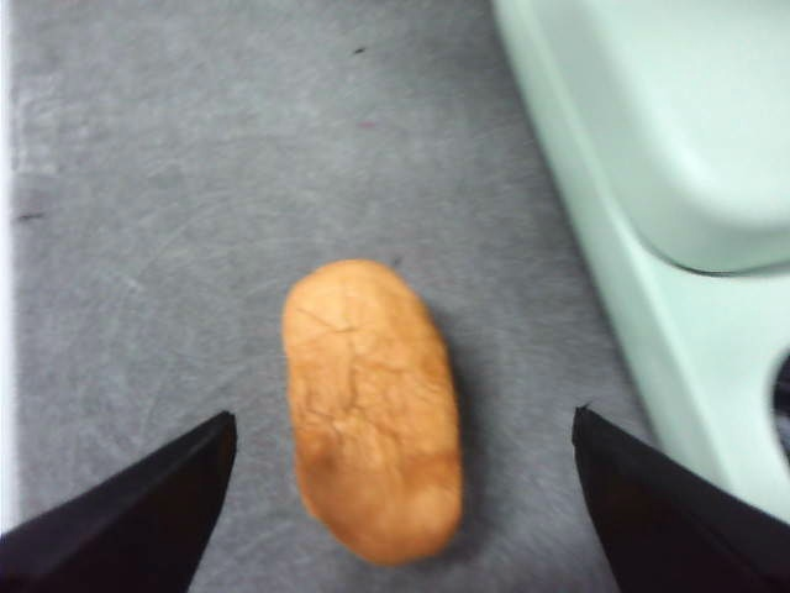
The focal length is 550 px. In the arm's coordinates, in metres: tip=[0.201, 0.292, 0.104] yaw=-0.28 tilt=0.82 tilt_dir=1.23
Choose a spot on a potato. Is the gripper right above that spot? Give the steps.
Potato: at (374, 408)
Going straight down, the gripper lands at: (399, 455)
Offset right in the picture ≈ -0.008 m
Offset up in the picture ≈ 0.013 m
Picture right, in the arm's axes = (cos(yaw), sin(yaw)) = (cos(-0.28), sin(-0.28)) = (0.961, -0.276)
Picture up, in the arm's axes = (-sin(yaw), cos(yaw)) = (0.276, 0.961)
Move = offset right × picture right + offset up × picture up = -0.008 × (0.961, -0.276) + 0.013 × (0.276, 0.961) = (-0.004, 0.015) m
New position = tip + move = (0.201, 0.292) + (-0.004, 0.015) = (0.197, 0.307) m
Distance to move = √((-0.004)² + 0.015²) = 0.016 m
Lined up (within 0.02 m)? 0.016 < 0.02, so yes
